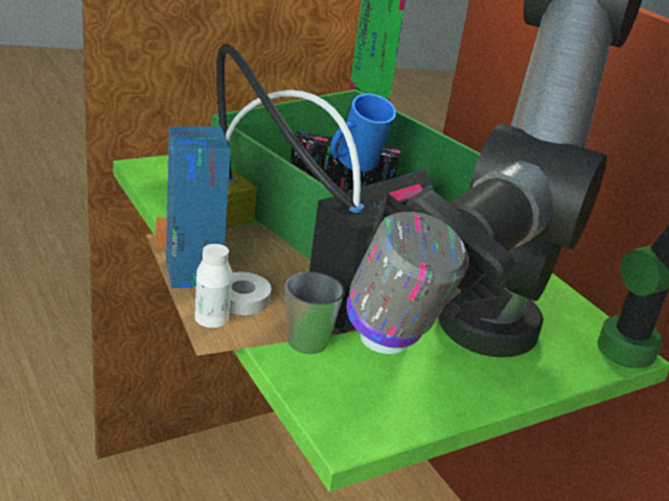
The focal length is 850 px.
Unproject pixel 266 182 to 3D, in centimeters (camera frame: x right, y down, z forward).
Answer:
(-10.1, -10.1, 124.6)

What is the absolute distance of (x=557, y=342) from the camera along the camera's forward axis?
1.107 m

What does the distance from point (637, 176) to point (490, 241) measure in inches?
27.36

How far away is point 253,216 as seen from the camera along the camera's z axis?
1281mm

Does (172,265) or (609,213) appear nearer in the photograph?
(172,265)

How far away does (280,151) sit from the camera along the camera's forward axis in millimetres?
1438

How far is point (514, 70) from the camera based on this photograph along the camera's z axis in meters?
1.535

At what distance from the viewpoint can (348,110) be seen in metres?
1.498

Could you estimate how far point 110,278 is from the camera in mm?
1659

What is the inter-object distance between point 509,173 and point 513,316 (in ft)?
1.036

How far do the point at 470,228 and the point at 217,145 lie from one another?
15.96 inches

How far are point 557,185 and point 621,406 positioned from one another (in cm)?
76.0

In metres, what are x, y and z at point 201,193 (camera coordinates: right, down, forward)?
(-0.164, -0.070, 1.046)

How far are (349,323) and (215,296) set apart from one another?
0.170 metres

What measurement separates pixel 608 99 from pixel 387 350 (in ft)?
2.000

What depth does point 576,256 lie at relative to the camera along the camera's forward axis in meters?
1.473

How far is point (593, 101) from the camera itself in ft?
2.858

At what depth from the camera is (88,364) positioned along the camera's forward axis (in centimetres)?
215.3

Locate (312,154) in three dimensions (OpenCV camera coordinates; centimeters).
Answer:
(-3.6, -15.4, 136.6)
